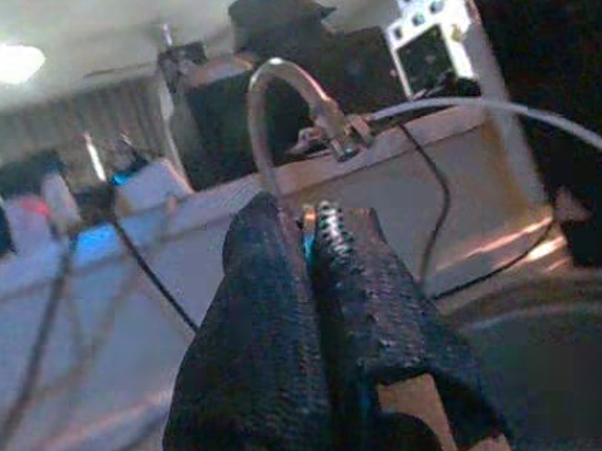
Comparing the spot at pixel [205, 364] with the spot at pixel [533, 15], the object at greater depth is the spot at pixel [533, 15].
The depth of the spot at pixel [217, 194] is 65.0 cm.
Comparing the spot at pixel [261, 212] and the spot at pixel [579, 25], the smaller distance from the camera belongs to the spot at pixel [261, 212].
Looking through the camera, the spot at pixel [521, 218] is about 85.2 cm away.
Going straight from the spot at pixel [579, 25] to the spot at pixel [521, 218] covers 32.5 cm.
